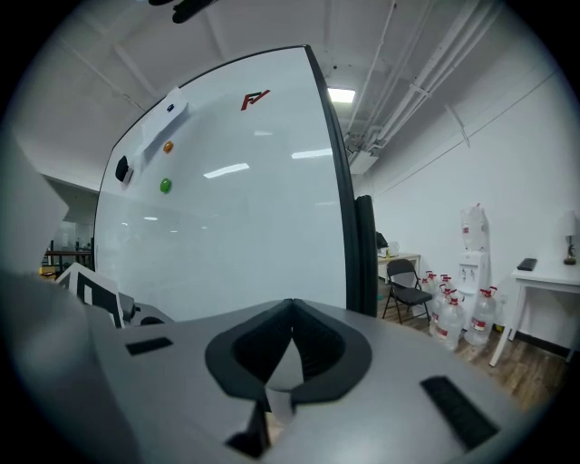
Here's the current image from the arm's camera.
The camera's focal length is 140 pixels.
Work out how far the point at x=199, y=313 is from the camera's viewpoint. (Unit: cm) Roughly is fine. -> 20
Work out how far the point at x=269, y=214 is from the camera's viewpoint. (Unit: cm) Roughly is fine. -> 19
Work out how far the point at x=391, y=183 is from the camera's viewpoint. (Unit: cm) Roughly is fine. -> 266
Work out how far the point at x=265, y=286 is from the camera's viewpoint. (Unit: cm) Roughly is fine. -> 18
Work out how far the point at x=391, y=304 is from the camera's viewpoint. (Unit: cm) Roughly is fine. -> 173
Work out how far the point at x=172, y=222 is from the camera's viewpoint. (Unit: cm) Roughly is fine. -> 22
